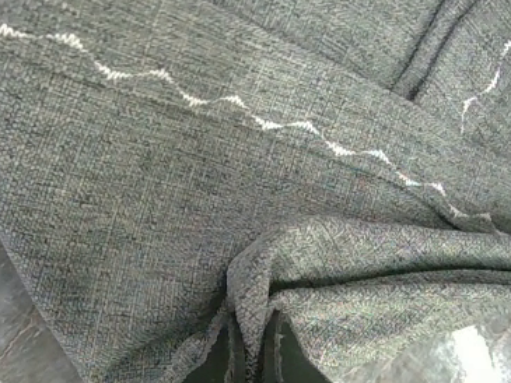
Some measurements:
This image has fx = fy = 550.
how far in front of the tool tip is the cloth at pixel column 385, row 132, along the approach
Answer in metres. Roughly is fine. Answer: The remaining forward travel before the fingers are even with the cloth is 0.05 metres.
By how much, and which way, is the cloth off to the side of the gripper? Answer in metres. Roughly is fine. Answer: Relative to the jaws, the side-to-side position of the cloth is 0.04 metres right.
